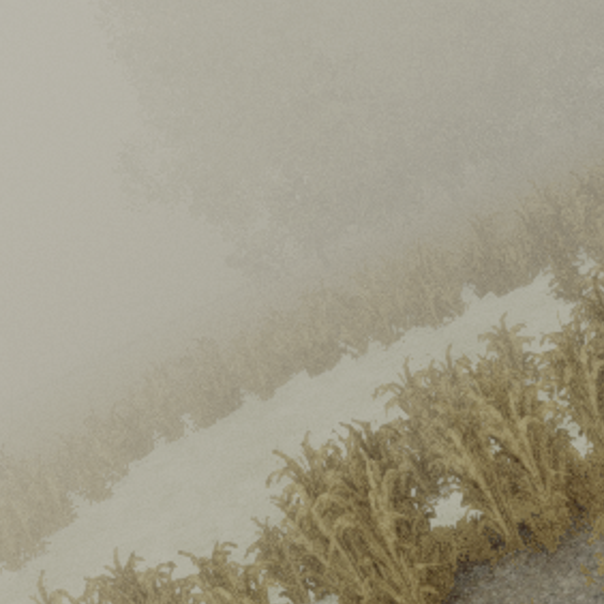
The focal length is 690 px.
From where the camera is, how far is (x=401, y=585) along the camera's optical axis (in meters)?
6.08

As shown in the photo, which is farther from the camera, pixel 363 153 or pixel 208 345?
pixel 363 153

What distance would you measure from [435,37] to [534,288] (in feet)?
75.2

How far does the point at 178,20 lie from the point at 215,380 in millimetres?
18223

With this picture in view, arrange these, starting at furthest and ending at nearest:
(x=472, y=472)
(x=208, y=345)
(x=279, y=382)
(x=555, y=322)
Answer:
(x=208, y=345)
(x=279, y=382)
(x=555, y=322)
(x=472, y=472)

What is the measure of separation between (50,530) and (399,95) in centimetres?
3300

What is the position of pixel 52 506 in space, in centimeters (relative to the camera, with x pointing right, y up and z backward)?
(-591, -495, -1627)

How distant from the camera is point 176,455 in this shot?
19.7m

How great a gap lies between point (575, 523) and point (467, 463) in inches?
53.6

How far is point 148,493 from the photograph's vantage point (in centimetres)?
1757

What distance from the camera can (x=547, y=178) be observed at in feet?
109

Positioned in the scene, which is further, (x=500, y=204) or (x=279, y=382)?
(x=500, y=204)

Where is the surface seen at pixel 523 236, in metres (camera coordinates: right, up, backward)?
(6.04, 1.67, -18.60)

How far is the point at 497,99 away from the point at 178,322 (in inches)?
1048

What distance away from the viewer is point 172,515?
1543 centimetres

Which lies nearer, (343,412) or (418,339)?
(343,412)

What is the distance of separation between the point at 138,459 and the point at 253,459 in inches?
174

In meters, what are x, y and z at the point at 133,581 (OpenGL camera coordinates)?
(-2.07, -3.47, -8.21)

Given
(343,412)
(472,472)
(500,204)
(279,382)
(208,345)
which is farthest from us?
(500,204)
